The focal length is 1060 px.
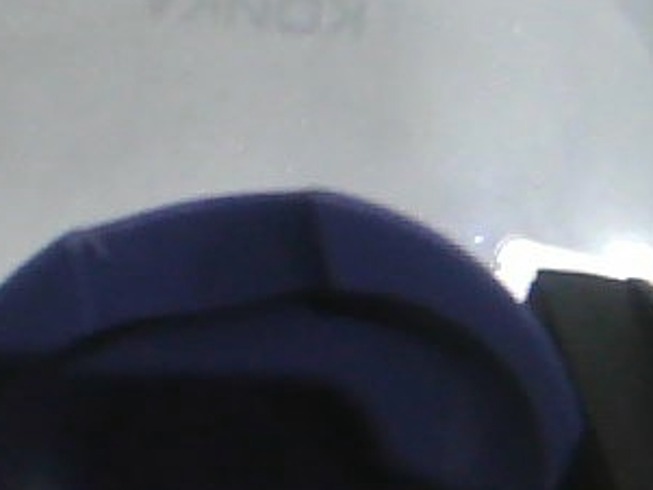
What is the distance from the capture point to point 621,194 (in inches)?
6.78

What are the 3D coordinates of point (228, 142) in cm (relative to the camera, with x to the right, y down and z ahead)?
(-1.5, -1.6, 16.4)

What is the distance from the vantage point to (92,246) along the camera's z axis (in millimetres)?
83

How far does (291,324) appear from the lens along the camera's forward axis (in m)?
0.084

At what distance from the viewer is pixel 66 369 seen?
0.083 meters

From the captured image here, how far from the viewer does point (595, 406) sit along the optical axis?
0.093m

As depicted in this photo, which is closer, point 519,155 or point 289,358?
point 289,358

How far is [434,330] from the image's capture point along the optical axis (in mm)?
86

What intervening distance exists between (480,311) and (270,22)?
0.279 ft

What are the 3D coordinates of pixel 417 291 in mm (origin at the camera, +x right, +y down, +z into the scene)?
(7, 4, 85)

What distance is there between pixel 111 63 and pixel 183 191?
0.023 meters

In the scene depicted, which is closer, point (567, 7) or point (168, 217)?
point (168, 217)

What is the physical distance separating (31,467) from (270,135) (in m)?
0.088

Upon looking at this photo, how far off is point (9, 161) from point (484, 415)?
3.92 inches

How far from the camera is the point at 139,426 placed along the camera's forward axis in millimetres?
85

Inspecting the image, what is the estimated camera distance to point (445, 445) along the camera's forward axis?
8.7 cm

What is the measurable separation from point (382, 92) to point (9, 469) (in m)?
0.095

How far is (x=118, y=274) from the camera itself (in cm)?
8.3

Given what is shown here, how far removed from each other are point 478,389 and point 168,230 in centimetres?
2.7

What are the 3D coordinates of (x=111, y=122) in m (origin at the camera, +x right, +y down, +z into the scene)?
(-0.033, -0.019, 0.161)
